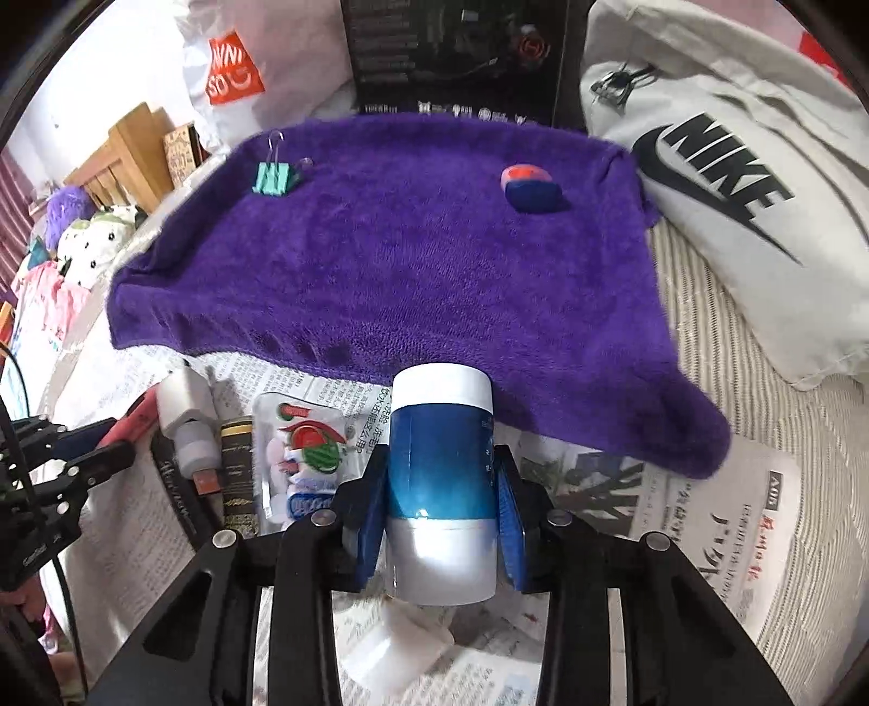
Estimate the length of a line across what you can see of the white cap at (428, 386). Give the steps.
Actual span ~ 3.2 cm
Endpoints: (392, 386), (491, 388)
Span in the image = sqrt((491 - 392)**2 + (388 - 386)**2) = 99 px
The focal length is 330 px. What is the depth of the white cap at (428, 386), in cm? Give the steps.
Depth = focal length * actual span / span in the image = 330 * 3.2 / 99 = 10.7 cm
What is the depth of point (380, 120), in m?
0.211
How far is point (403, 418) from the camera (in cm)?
10.1
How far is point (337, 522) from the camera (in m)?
0.073
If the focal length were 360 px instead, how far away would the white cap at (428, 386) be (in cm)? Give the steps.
Depth = focal length * actual span / span in the image = 360 * 3.2 / 99 = 11.6 cm
